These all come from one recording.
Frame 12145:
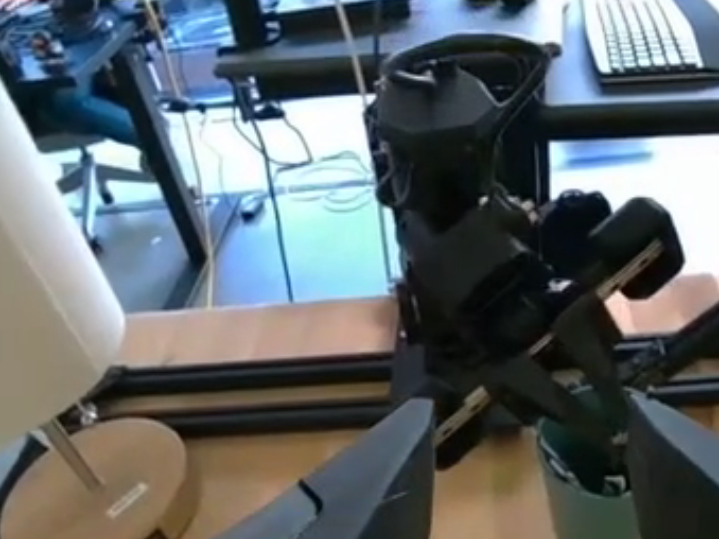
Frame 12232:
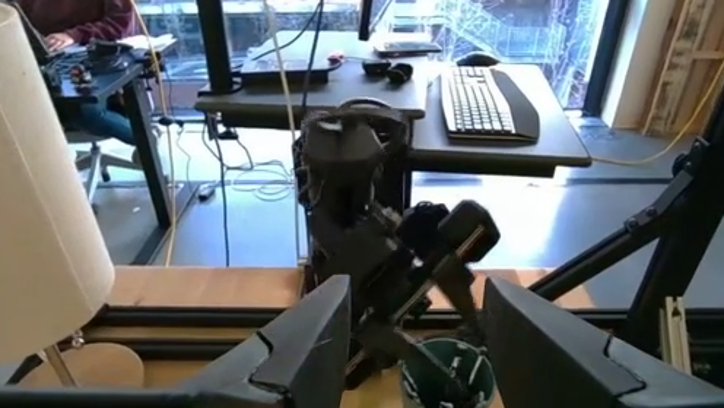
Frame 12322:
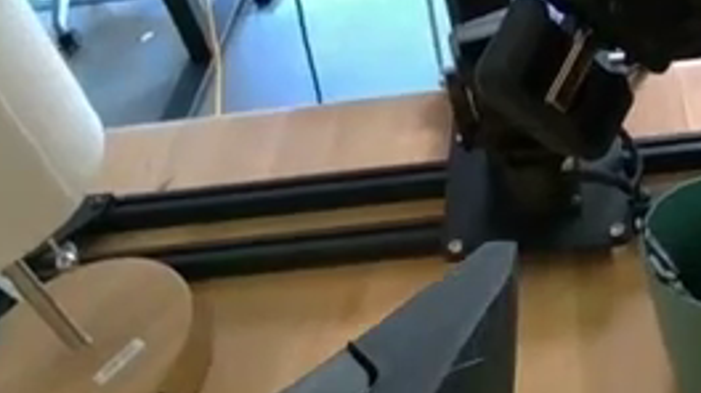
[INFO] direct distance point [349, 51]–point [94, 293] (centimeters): 167.4
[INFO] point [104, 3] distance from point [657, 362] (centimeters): 248.0
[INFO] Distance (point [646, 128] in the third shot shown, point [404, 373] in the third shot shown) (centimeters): 59.1
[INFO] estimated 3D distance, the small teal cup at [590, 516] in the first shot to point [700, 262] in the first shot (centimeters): 176.7
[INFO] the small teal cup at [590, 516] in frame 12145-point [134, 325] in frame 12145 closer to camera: small teal cup at [590, 516] in frame 12145
